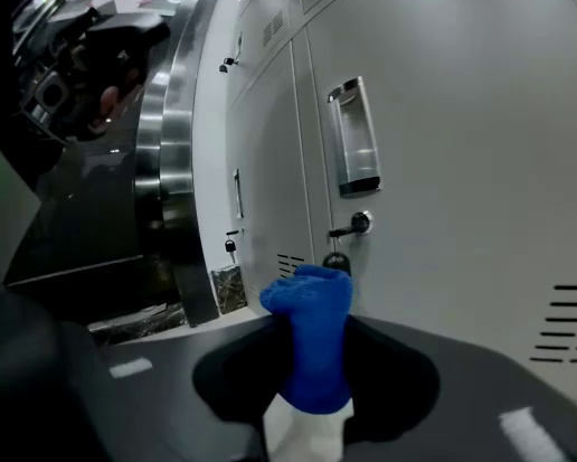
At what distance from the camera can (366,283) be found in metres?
0.136

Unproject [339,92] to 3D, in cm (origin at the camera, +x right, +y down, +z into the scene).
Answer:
(4.3, -13.1, 12.8)

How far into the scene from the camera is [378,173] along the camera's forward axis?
114 mm

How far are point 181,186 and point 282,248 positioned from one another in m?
0.294

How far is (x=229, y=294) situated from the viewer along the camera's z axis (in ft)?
1.377

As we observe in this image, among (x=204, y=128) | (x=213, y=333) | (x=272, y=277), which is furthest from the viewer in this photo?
(x=204, y=128)

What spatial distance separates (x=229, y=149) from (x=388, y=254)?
0.416 metres

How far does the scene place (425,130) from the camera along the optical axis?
8.0 cm

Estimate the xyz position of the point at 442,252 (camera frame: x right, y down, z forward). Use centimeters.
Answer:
(9.9, 1.4, 8.2)

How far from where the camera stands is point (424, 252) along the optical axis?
0.092 metres

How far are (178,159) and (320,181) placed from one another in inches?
14.34

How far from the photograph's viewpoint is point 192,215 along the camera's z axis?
0.376m

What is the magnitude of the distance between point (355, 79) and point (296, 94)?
0.087 metres

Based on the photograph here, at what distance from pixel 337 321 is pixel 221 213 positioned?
0.394 m

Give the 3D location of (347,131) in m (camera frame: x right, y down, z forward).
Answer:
(0.049, -0.088, 0.130)

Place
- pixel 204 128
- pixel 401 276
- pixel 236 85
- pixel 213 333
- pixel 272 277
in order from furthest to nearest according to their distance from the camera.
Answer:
pixel 204 128
pixel 236 85
pixel 272 277
pixel 401 276
pixel 213 333

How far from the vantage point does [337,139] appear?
0.140 m

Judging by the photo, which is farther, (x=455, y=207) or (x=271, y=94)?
(x=271, y=94)

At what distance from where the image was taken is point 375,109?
4.15 inches

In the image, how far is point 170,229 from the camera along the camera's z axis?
349mm

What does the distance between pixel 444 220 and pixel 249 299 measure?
0.422 m

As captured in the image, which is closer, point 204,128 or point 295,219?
point 295,219

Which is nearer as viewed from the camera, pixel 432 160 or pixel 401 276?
pixel 432 160
